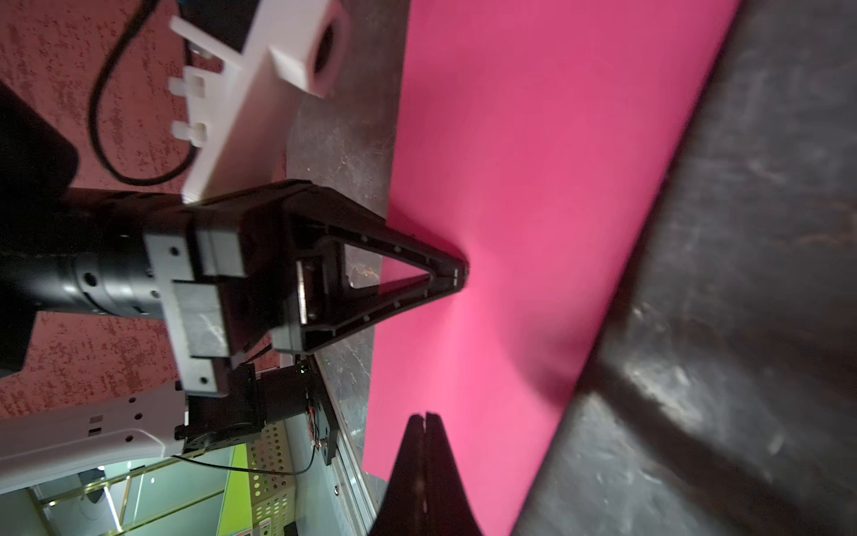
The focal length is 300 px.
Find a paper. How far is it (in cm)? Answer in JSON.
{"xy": [549, 94], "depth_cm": 9.0}
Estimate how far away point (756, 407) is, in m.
0.066
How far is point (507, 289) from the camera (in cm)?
11.5
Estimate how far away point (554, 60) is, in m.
0.088
